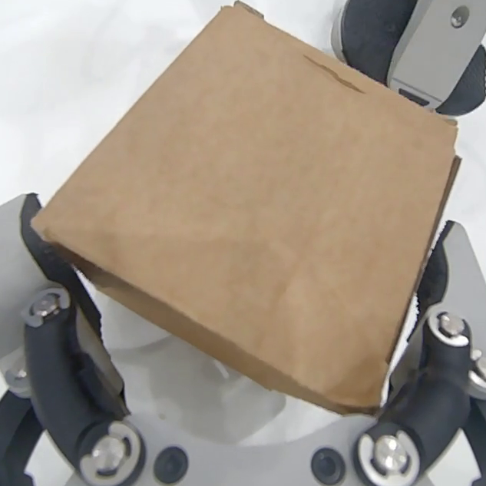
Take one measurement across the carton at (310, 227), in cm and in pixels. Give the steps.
Physical span ≈ 8.5 cm
Endpoints: (120, 120), (414, 286)
Apparent span = √((414 − 120)² + (286 − 120)²) = 338 px
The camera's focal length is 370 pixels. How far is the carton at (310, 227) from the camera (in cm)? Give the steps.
Depth = focal length × physical span ÷ apparent span = 370 × 8.5 ÷ 338 = 9.3 cm
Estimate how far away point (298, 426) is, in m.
0.145
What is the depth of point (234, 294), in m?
0.079
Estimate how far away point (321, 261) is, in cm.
8.6
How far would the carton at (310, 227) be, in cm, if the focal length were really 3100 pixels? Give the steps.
Depth = focal length × physical span ÷ apparent span = 3100 × 8.5 ÷ 338 = 78.0 cm
